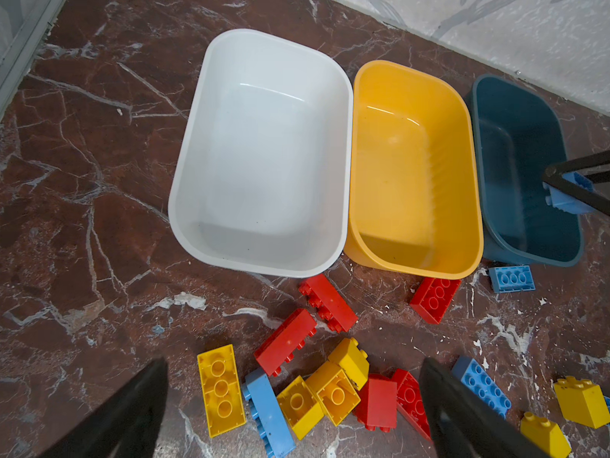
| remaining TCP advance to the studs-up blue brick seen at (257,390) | 3.3 in |
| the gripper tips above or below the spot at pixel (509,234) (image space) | below |
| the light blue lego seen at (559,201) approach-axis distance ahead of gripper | 7.3 in |
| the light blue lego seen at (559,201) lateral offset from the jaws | 11.1 in to the right |
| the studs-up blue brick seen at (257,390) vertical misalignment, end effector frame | 5.4 in down |
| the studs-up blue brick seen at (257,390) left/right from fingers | 1.2 in to the left |
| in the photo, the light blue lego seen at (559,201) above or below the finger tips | above |
